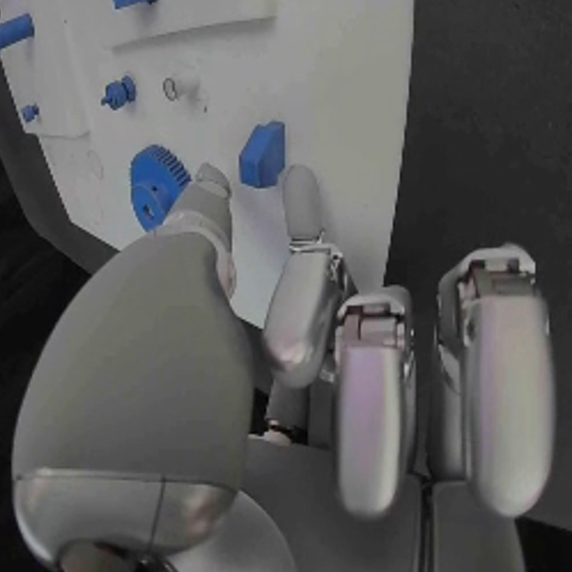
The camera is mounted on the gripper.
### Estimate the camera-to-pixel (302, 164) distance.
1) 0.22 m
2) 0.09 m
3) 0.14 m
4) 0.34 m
3)

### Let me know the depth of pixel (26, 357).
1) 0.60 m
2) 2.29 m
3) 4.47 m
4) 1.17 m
1)

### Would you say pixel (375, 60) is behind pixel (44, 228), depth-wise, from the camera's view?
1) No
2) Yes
1)

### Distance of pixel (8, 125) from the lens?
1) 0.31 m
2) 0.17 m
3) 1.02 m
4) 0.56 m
1)

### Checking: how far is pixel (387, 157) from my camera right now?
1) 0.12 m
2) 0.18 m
1)

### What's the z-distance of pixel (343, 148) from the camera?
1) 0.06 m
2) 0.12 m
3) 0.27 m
2)

